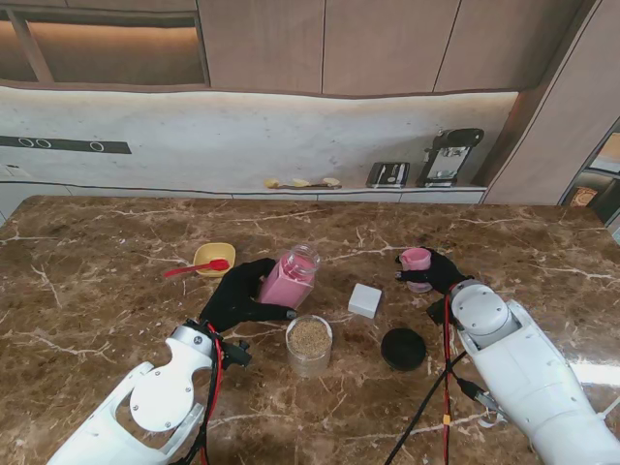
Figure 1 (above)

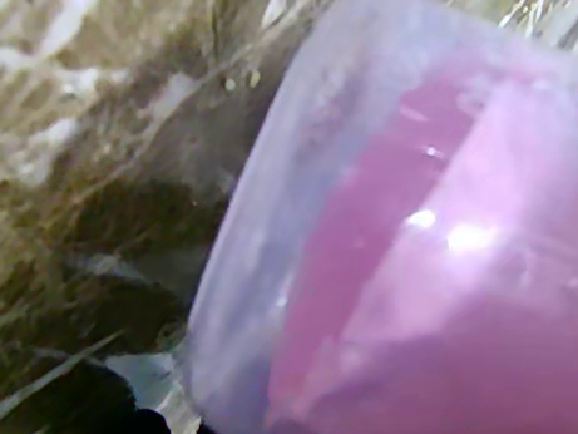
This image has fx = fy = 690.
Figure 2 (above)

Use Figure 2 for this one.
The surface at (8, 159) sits 9.2 cm from the camera.
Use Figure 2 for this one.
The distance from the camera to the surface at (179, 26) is 10.0 cm.
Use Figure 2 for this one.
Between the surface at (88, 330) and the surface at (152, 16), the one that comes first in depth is the surface at (152, 16).
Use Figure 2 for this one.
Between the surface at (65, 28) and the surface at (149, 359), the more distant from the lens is the surface at (149, 359).
